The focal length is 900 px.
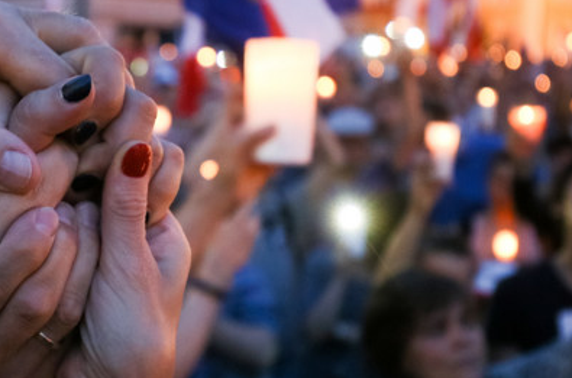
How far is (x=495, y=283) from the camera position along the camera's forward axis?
3.76 m

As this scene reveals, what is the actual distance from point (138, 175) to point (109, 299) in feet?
0.53

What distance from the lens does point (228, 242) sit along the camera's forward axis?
263 centimetres

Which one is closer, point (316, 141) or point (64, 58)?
point (64, 58)

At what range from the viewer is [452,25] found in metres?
17.3

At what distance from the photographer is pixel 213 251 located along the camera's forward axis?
2628 mm

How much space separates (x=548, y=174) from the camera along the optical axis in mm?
6945

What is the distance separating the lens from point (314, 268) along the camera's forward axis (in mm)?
4174

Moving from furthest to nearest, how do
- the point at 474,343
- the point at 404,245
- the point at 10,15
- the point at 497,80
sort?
the point at 497,80
the point at 404,245
the point at 474,343
the point at 10,15

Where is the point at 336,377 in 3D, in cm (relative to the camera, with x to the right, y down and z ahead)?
(22, 81, 387)

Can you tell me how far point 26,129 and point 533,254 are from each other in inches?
173

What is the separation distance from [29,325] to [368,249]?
340cm

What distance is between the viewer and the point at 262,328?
3.59m

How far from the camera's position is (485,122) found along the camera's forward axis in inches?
351

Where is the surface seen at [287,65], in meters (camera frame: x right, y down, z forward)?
(0.00, -0.35, 2.56)

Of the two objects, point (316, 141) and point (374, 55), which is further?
point (374, 55)

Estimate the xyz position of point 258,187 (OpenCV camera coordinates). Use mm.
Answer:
(-84, -4, 2730)

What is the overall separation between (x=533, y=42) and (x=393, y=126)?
1647 inches

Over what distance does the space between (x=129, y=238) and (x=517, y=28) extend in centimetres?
4817

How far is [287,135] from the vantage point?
258cm

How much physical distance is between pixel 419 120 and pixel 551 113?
168 inches

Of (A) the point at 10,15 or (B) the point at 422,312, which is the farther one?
(B) the point at 422,312

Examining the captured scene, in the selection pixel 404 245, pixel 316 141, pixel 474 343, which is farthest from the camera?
pixel 316 141
